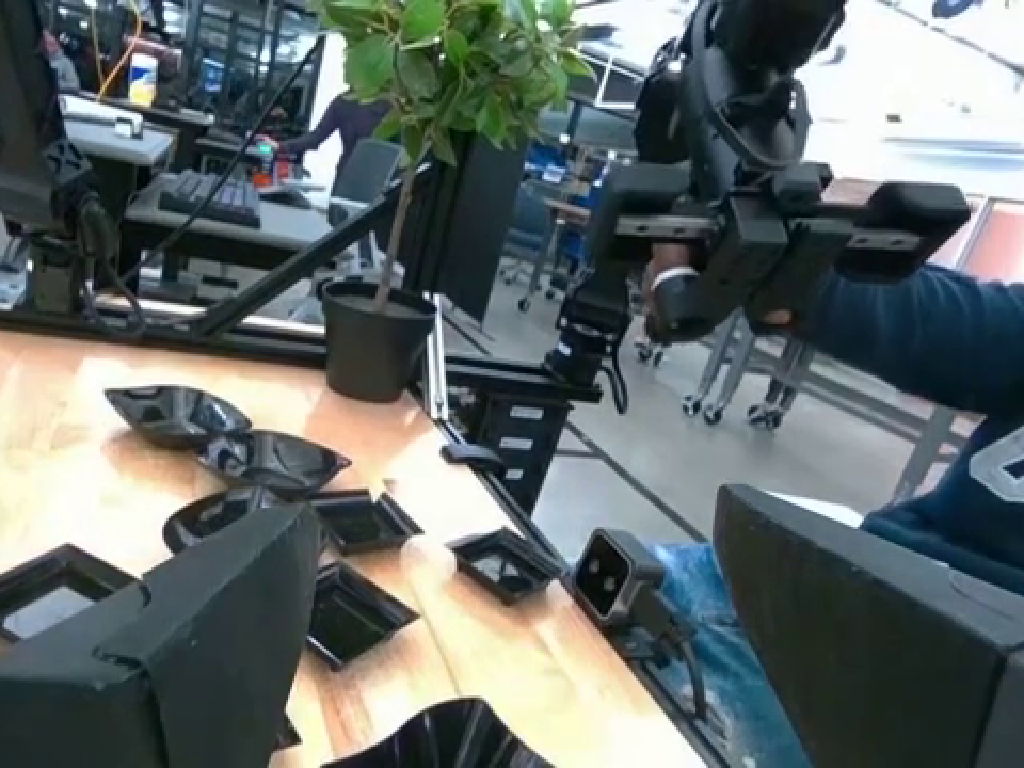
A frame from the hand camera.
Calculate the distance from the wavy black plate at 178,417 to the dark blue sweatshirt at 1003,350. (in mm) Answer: roughly 595 mm
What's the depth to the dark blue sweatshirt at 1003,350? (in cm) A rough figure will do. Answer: roughly 48 cm
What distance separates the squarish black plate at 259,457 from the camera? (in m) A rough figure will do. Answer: roughly 0.48 m
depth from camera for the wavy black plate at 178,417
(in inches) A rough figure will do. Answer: roughly 20 in
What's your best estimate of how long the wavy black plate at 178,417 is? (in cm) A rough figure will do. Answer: roughly 9 cm
